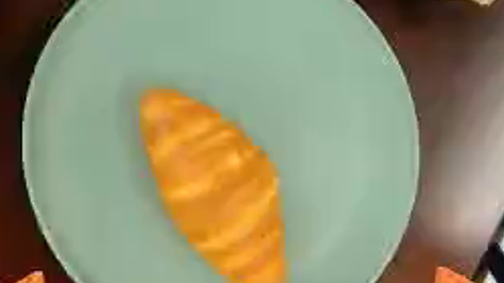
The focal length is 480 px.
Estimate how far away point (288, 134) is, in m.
0.323
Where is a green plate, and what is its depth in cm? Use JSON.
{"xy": [339, 114], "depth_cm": 33.2}
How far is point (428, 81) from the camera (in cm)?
36.6
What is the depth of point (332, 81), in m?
0.331
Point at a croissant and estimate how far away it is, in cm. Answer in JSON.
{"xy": [215, 193], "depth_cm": 26.9}
